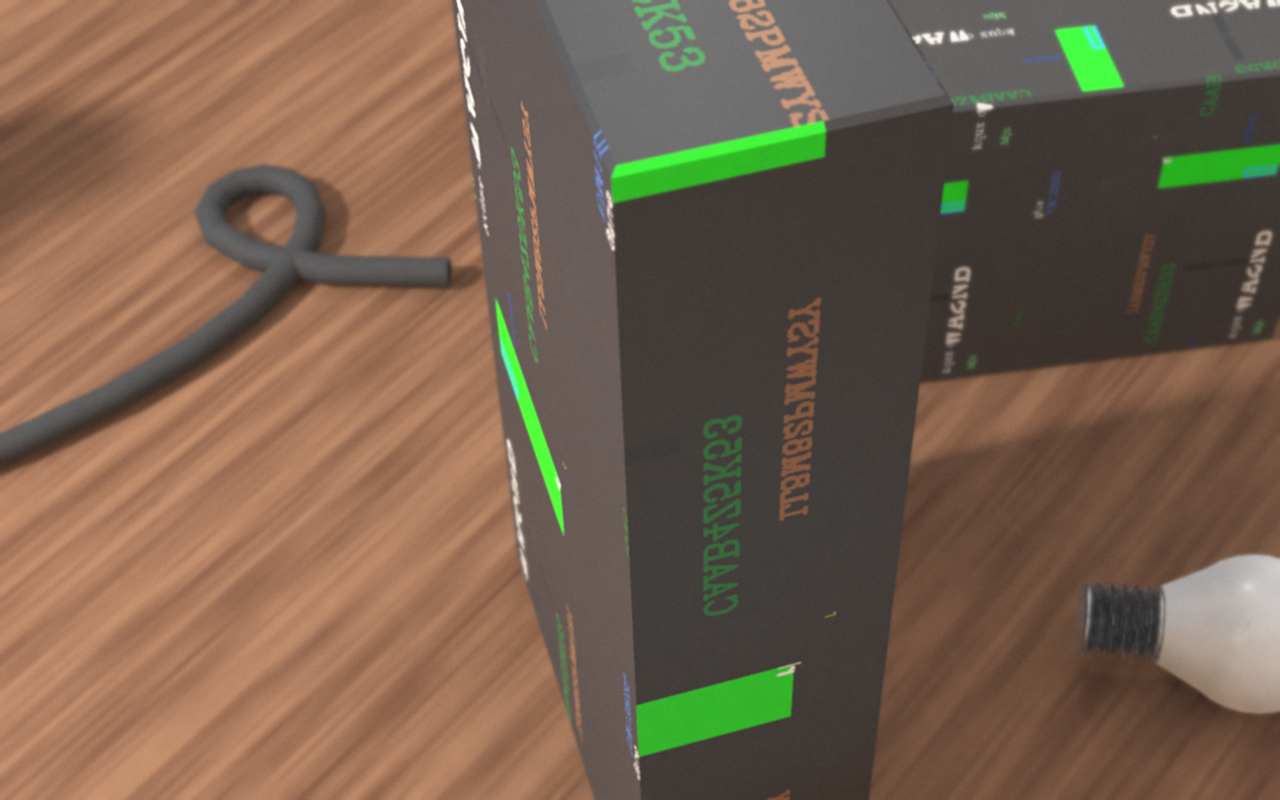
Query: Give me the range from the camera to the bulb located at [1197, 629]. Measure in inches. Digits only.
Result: 13.7
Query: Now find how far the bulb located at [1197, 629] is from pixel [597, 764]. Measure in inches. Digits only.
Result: 4.3
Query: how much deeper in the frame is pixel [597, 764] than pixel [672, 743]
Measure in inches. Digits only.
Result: 2.2
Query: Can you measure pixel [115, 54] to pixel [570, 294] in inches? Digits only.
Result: 11.6
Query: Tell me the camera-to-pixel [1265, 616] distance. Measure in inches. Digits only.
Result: 13.5
